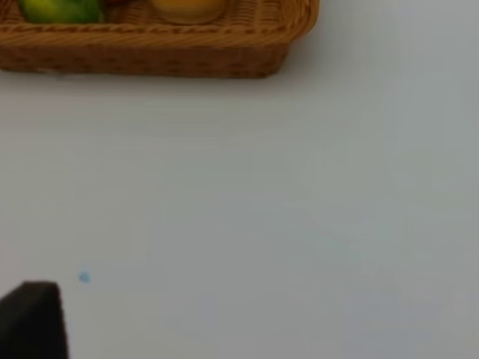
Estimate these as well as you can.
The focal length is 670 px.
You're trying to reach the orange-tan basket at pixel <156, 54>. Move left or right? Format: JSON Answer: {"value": "left"}
